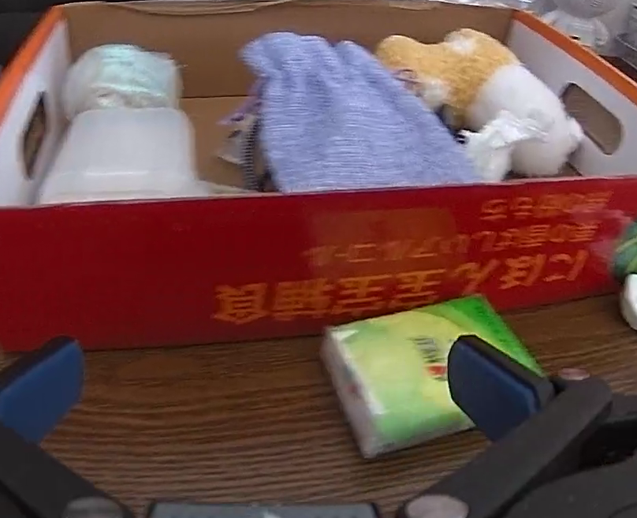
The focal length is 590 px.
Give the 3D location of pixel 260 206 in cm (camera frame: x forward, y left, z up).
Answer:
(17.9, 1.8, 1.6)

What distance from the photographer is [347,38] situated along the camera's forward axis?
0.381m

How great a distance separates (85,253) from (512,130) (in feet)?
0.738

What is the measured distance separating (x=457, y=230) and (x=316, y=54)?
13.7 centimetres

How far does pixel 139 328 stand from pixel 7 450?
5.47 inches

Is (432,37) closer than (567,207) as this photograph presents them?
No

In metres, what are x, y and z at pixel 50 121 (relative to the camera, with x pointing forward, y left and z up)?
(0.290, 0.145, 0.073)

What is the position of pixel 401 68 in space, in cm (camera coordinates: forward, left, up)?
(34.1, -5.2, 11.4)

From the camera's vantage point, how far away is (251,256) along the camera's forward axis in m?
0.193

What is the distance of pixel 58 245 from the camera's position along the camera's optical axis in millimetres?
173

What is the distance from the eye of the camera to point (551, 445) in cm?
7.8

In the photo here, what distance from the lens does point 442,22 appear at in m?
0.389

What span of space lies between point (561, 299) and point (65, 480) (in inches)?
9.36

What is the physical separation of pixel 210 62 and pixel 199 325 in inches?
8.80

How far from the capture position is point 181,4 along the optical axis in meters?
0.344

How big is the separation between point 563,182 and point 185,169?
155 millimetres

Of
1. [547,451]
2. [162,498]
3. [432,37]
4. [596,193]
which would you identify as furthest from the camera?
[432,37]

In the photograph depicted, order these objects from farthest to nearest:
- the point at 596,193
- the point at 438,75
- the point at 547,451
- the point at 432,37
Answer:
1. the point at 432,37
2. the point at 438,75
3. the point at 596,193
4. the point at 547,451

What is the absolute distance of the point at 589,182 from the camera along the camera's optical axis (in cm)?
20.6

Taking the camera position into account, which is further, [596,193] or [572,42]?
[572,42]

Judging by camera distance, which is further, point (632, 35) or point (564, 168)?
point (632, 35)

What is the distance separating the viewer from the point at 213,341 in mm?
221

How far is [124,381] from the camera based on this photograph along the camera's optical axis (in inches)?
8.05
